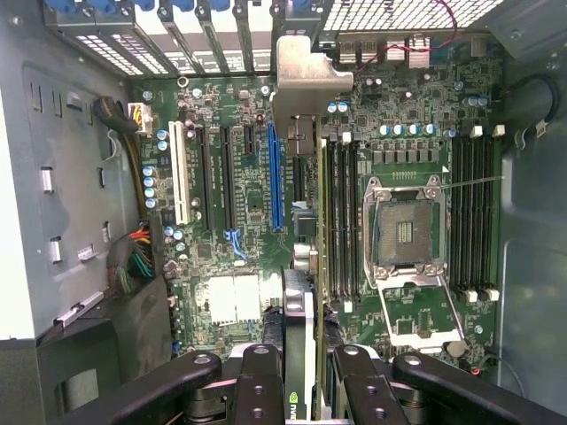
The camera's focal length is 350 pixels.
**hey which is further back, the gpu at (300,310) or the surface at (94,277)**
The surface at (94,277)

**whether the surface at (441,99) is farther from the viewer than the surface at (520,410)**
Yes

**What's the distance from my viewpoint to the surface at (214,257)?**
About 0.315 m

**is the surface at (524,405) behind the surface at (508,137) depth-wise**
No

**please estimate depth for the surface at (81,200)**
About 0.217 m

